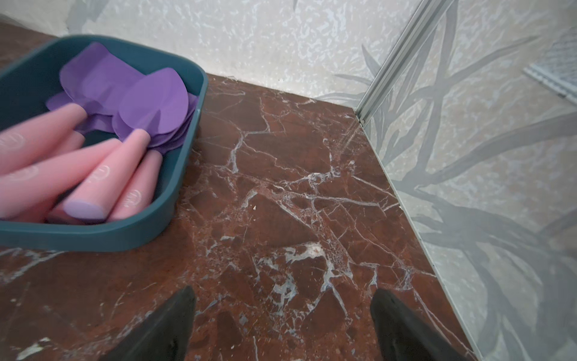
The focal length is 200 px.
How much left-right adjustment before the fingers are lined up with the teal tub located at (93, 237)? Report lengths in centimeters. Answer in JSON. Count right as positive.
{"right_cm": -13.5}
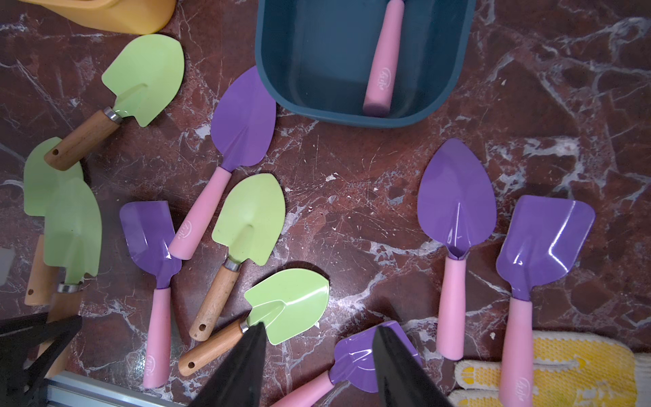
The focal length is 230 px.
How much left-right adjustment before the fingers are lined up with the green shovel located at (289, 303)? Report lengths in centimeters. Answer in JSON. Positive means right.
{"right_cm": -3.7}
